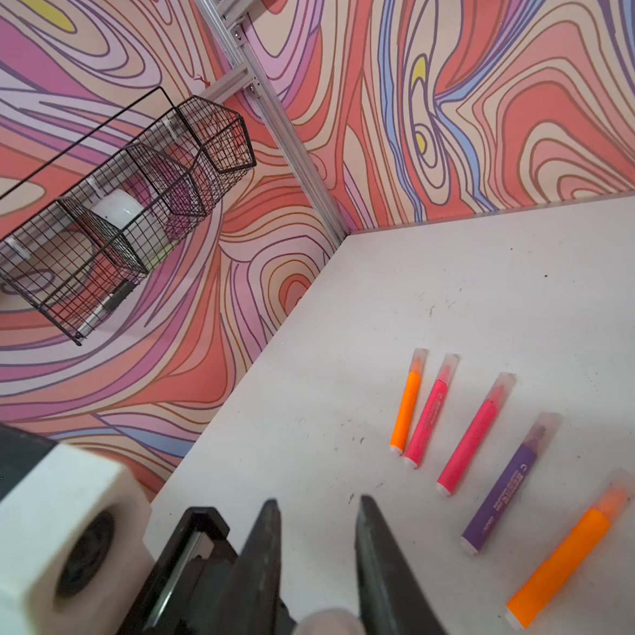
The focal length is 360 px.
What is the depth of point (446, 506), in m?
0.340
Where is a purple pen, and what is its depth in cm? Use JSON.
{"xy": [479, 530], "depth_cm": 30.5}
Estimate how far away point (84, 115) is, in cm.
54.4
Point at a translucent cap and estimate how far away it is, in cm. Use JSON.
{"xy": [421, 352], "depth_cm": 47.6}
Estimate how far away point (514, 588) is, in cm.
27.6
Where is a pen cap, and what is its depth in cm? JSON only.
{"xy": [544, 429], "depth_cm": 33.6}
